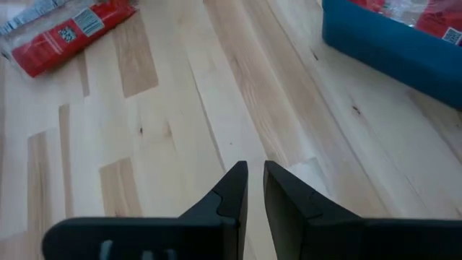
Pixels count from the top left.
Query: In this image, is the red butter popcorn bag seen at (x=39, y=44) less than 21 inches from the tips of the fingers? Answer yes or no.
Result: yes
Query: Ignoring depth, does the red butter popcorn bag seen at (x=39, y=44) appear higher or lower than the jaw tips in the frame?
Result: higher
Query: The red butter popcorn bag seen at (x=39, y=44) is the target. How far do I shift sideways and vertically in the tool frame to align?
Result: 10.6 inches left, 2.2 inches up
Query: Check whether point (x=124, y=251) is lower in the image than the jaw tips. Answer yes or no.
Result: yes
